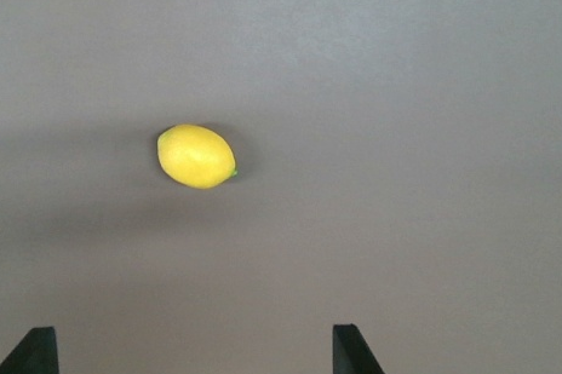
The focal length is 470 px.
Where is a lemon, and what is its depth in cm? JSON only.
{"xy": [195, 156], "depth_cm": 47.4}
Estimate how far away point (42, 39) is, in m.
0.505
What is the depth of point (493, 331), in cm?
57.6
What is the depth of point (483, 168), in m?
0.533
